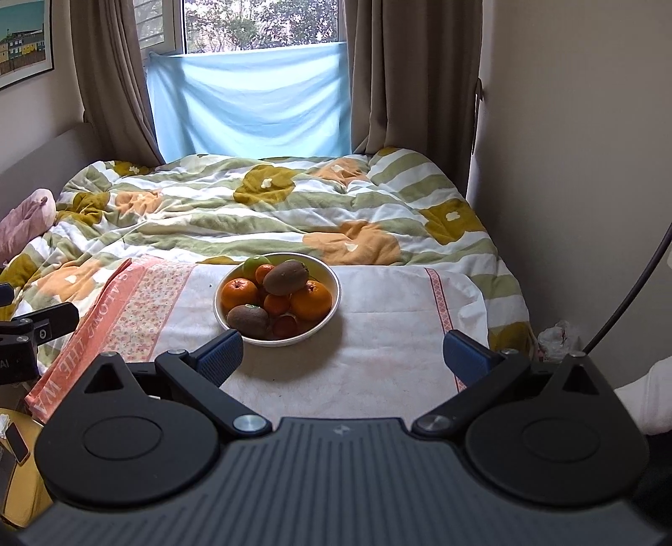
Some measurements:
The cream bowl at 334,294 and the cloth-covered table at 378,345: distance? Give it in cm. Just about 10.3 cm.
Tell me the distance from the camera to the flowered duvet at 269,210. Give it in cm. About 106.5 cm from the camera.
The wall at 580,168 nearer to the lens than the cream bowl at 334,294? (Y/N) N
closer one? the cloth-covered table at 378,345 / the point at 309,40 I'd say the cloth-covered table at 378,345.
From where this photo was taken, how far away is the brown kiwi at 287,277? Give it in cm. 43.2 cm or so.
